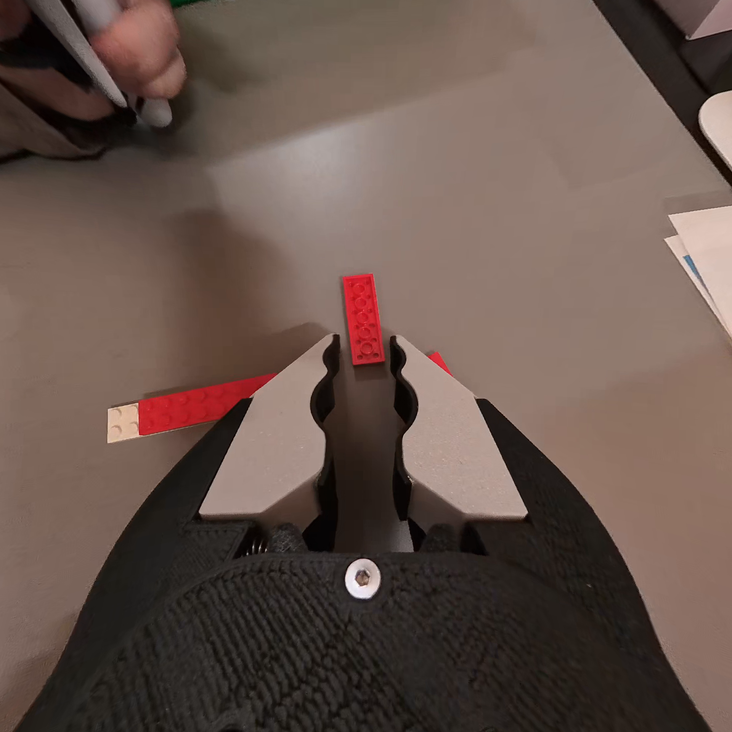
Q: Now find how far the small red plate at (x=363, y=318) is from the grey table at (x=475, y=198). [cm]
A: 10.2
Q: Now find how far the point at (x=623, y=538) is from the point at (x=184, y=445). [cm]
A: 19.9
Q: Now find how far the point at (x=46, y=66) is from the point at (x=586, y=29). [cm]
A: 32.1
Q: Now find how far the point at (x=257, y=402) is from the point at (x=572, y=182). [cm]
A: 21.7
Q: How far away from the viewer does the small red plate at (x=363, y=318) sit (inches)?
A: 6.2
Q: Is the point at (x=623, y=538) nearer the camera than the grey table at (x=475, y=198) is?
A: yes
